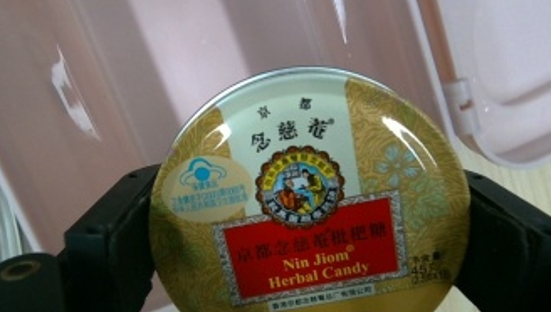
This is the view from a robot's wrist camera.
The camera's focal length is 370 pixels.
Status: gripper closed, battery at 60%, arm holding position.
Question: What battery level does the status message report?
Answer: The battery level is reported as 60%.

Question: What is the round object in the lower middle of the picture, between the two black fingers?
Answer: A tin of herbal candy

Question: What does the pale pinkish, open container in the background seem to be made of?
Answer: It seems to be made of plastic.

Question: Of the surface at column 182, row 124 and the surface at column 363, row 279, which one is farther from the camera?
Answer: the surface at column 182, row 124

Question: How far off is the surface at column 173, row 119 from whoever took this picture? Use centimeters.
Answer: 24.5 centimeters

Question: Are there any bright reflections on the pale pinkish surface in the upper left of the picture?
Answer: Yes, there are bright white glare streaks on it.

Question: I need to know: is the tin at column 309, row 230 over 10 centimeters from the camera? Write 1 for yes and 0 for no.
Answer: 0

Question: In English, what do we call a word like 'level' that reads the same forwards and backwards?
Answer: A word like that is called a palindrome.

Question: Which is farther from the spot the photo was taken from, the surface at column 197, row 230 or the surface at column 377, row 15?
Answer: the surface at column 377, row 15

